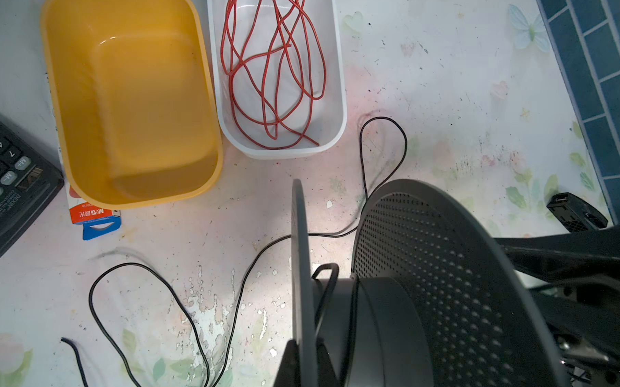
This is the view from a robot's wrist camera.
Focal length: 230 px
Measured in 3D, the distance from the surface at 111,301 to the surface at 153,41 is 338 mm.
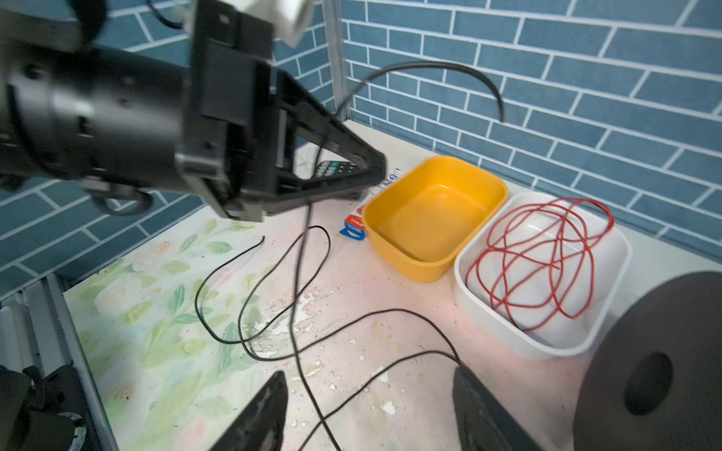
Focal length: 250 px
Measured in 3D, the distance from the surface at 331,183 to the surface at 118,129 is 91 mm.
